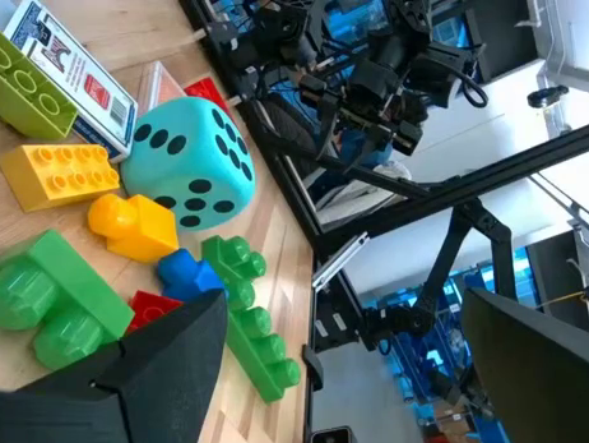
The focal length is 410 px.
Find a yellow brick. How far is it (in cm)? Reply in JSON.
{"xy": [60, 175], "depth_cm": 23.0}
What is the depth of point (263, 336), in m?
0.38
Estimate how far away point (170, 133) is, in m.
0.31
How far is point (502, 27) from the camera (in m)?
4.23
